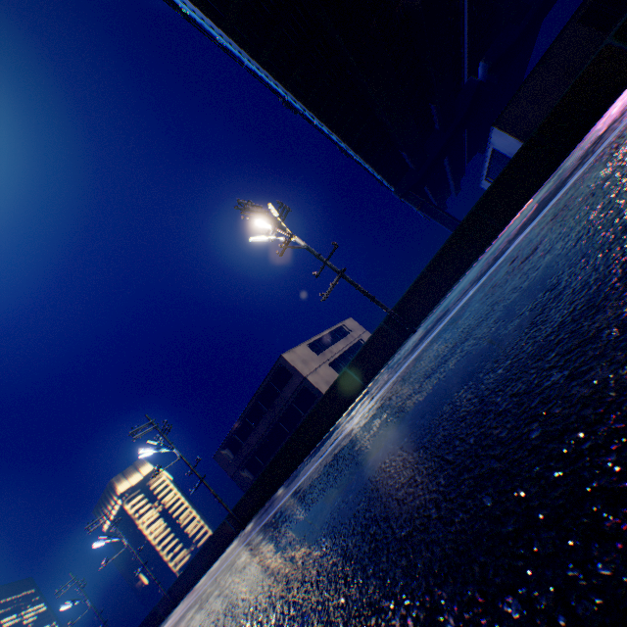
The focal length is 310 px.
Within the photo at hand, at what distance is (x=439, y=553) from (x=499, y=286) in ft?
9.60

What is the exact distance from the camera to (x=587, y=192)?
9.05ft

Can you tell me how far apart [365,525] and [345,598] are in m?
0.38

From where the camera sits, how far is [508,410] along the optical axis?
109cm

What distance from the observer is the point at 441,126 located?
3981 cm

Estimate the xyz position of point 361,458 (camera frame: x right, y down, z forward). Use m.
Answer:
(0.43, 1.31, 2.82)

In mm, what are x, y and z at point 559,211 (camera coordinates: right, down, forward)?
(2611, -1085, 3322)

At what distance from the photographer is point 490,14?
35.2 metres

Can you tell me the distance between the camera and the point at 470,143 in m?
70.8

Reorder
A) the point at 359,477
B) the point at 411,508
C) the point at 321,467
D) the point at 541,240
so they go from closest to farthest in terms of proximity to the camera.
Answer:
1. the point at 411,508
2. the point at 359,477
3. the point at 541,240
4. the point at 321,467

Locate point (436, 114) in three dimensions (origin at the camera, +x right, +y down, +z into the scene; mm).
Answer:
(14388, -23331, 36688)

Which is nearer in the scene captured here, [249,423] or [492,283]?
[492,283]

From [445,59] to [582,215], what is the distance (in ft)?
114

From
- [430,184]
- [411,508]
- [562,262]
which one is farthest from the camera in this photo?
[430,184]

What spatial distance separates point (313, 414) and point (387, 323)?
6186 millimetres

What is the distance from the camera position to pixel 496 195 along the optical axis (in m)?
11.1

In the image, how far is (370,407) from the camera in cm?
568

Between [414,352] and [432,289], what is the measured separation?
7244 mm

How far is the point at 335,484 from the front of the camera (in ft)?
9.83

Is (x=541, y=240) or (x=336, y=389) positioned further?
(x=336, y=389)

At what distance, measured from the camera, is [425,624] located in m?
0.70

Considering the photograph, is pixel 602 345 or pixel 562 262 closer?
pixel 602 345

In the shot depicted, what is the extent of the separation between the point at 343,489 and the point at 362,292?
1128 centimetres
